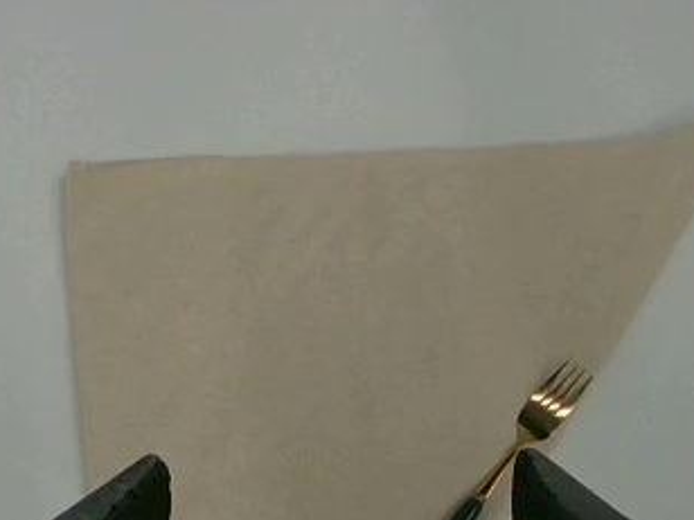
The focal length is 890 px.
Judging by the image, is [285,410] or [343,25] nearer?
[285,410]

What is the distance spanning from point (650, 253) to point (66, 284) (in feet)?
1.28

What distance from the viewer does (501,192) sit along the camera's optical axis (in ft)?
2.03

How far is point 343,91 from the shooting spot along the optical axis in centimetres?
63.5

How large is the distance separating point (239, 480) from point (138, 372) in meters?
0.09

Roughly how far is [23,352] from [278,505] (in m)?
0.18

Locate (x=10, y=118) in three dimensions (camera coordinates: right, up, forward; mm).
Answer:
(-221, 92, 587)

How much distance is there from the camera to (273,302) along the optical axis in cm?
55.9

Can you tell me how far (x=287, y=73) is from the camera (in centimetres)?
63.4

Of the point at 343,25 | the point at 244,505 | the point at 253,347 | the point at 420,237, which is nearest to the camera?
the point at 244,505

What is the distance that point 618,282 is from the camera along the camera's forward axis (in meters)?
0.60

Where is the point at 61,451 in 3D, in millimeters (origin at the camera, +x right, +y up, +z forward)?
(-165, -111, 500)

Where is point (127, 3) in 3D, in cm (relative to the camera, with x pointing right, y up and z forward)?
(-15.5, 18.0, 63.9)

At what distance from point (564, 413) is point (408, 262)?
0.458ft

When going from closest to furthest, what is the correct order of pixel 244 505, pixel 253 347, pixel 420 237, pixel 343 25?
pixel 244 505
pixel 253 347
pixel 420 237
pixel 343 25

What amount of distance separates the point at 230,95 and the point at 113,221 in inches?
4.88

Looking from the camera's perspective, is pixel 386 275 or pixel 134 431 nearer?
pixel 134 431

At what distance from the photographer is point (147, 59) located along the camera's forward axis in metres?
0.62

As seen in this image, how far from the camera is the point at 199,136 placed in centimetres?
60.2

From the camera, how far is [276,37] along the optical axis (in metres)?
0.65

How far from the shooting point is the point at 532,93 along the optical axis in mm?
661

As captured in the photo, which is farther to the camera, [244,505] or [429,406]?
[429,406]

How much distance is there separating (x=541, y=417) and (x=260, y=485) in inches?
7.16
